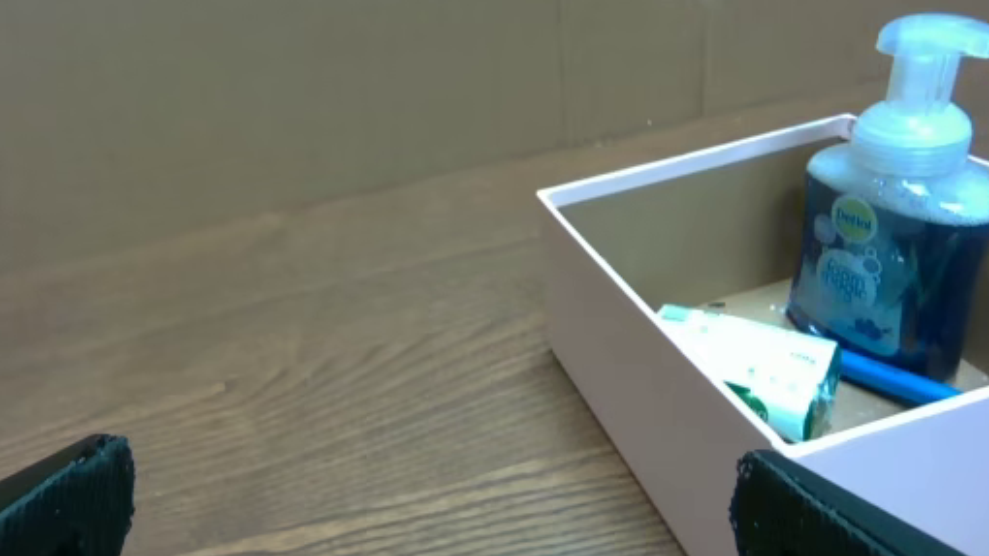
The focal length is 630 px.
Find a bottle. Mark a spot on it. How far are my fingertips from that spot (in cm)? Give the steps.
Where the fingertips would meet: pixel (424, 472), depth ≈ 9.5 cm
Bottle: pixel (904, 208), depth ≈ 27.1 cm
Ahead = object depth - fingertip depth = 27.1 - 9.5 = 17.6 cm
Right of the fingertips ≈ 20.7 cm
Down from the fingertips ≈ -5.2 cm
Distance = sqrt(ahead^2 + right^2 + down^2) = sqrt(17.6^2 + 20.7^2 + (-5.2)^2) = 27.7 cm
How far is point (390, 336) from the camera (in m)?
0.412
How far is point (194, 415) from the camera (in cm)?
37.6
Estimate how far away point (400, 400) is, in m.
0.359
